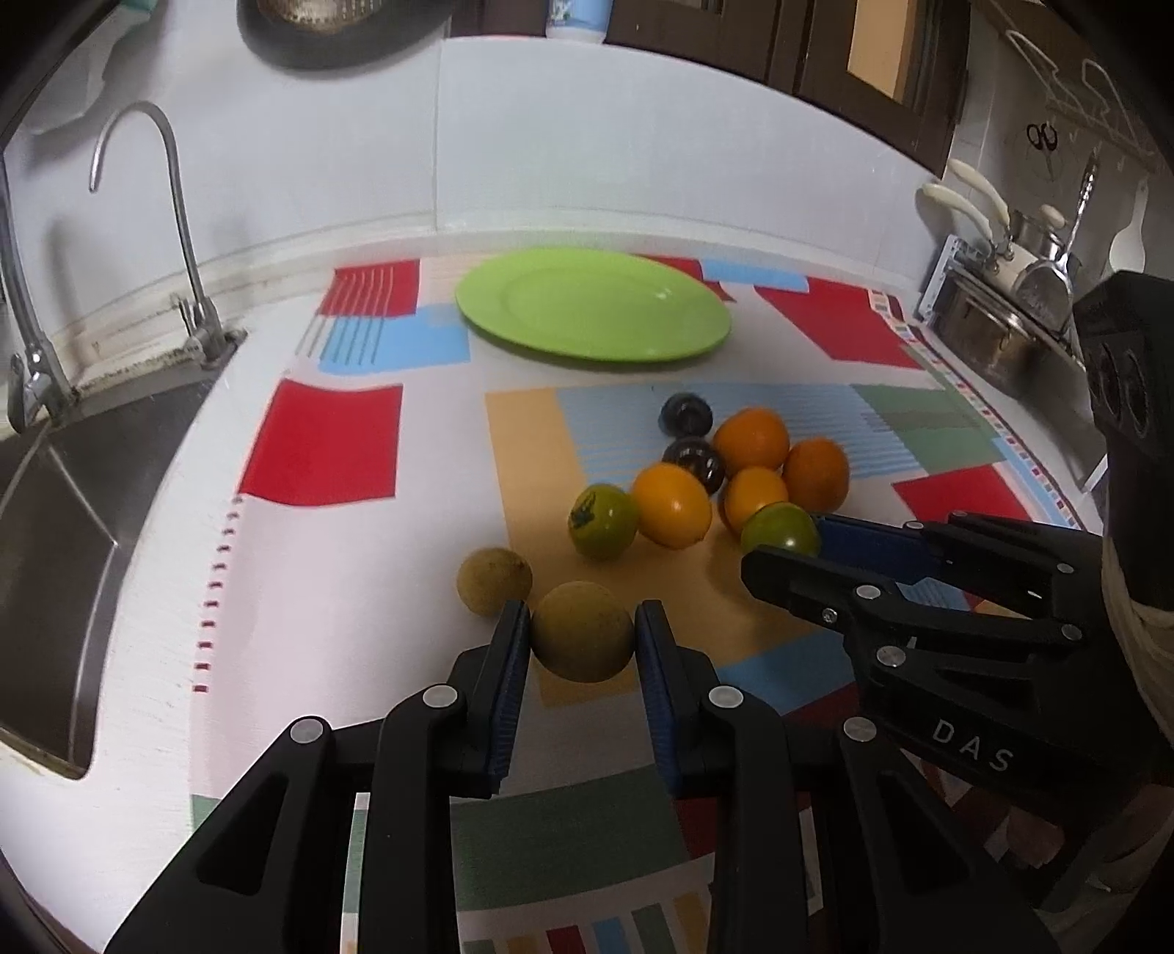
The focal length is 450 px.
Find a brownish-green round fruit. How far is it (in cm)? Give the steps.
Position in the image: (580, 634)
Edges: (582, 581), (582, 682)
Size in pixels = 682 - 581 = 101 px
True size ≈ 2.5 cm
Distance from the camera = focal length * true size / size in pixels = 450 * 2.5 / 101 = 11.1 cm
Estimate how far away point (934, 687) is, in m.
0.06
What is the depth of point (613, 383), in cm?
27.5
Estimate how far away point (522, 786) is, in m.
0.12
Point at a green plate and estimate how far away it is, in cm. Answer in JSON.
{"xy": [572, 303], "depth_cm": 34.1}
